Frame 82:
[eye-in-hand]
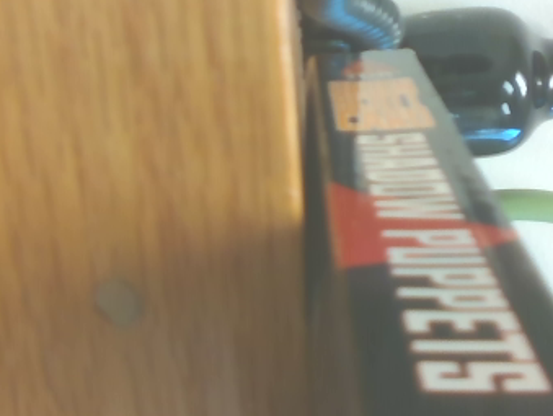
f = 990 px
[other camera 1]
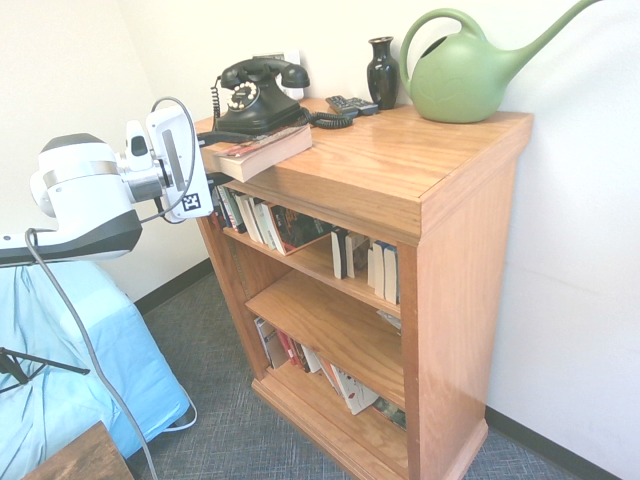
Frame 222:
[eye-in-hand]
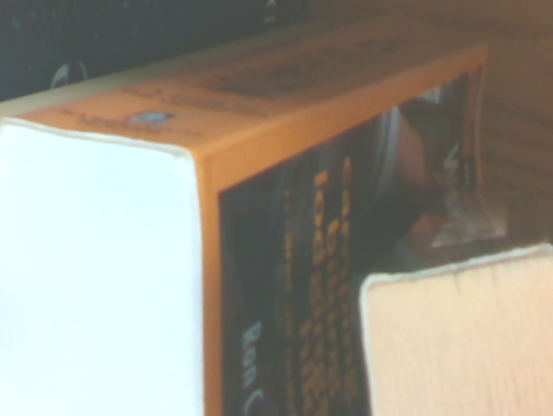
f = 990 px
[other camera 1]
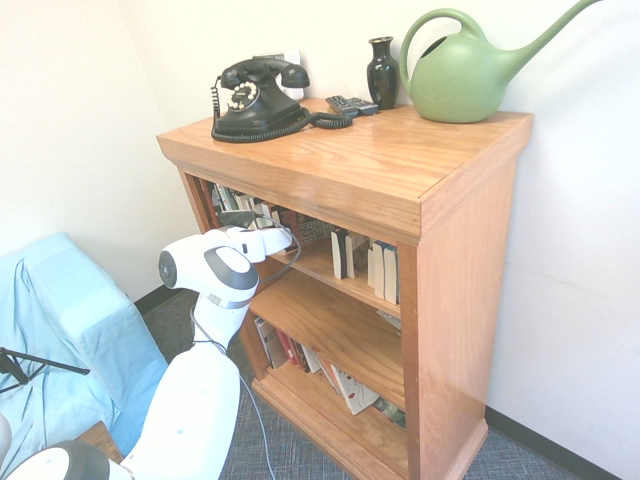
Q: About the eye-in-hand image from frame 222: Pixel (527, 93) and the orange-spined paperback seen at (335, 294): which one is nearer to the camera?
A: Should be the orange-spined paperback seen at (335, 294).
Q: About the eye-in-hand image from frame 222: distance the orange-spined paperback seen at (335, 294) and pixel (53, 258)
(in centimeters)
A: Best guess: 7.1 cm.
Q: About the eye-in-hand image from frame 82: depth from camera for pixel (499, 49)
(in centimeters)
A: Depth: 42.4 cm.
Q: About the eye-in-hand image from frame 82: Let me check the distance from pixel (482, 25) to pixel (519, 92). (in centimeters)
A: About 3.3 cm.
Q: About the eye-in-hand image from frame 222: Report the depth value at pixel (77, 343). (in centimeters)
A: The camera is 15.9 cm from pixel (77, 343).
